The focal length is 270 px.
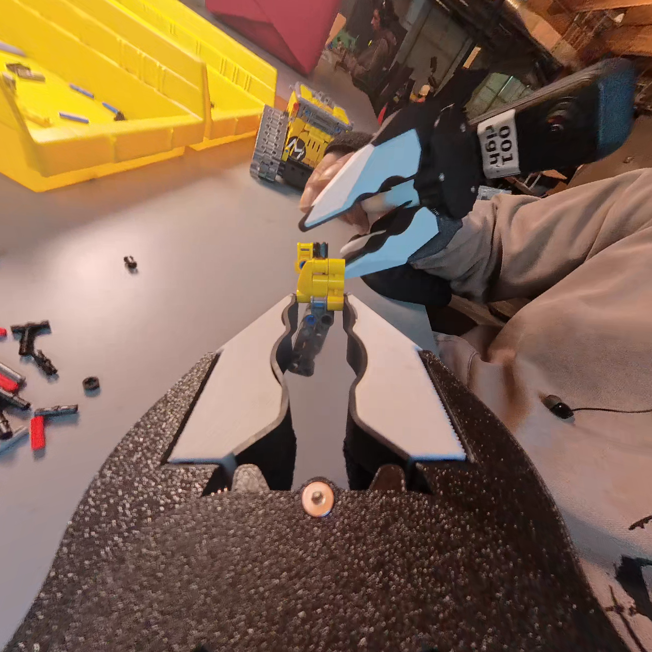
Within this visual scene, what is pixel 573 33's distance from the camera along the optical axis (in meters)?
4.280

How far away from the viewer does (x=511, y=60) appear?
4558 mm

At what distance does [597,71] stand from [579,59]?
7.172 meters

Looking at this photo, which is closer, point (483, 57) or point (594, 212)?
point (594, 212)

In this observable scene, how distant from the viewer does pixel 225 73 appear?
471 mm

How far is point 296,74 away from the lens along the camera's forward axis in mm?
778

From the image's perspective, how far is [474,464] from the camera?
0.205ft

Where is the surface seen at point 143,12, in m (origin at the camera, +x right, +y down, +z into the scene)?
(-0.296, -0.510, 0.444)

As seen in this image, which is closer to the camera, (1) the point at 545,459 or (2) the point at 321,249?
(2) the point at 321,249

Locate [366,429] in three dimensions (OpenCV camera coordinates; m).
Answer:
(0.010, 0.027, 0.070)

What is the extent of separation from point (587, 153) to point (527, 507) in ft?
0.635

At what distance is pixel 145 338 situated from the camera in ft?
0.628

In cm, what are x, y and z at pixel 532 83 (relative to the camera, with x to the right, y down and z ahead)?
(353.8, -414.8, 467.7)

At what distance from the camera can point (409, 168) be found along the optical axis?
17.7cm

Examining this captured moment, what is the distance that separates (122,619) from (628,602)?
11.35 inches

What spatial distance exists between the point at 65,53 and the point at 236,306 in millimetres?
382

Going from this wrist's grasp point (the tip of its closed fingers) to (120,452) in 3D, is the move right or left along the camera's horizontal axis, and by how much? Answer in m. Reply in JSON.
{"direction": "left", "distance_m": 0.048}

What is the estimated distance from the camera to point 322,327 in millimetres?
144

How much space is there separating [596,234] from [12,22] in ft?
2.321

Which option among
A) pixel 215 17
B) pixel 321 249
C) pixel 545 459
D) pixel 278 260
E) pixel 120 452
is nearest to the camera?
pixel 120 452

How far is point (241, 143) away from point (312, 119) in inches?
6.12

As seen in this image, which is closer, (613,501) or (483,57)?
(613,501)

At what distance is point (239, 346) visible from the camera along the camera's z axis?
0.098 m

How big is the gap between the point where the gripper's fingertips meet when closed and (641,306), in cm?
27.0

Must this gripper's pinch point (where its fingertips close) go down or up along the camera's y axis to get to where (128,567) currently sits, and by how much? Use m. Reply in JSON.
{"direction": "down", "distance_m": 0.053}

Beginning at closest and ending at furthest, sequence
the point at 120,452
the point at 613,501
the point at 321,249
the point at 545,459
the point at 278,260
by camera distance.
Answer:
1. the point at 120,452
2. the point at 321,249
3. the point at 613,501
4. the point at 545,459
5. the point at 278,260

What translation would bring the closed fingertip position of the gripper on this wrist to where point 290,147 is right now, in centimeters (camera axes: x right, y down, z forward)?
(-5.2, -24.9, 25.2)
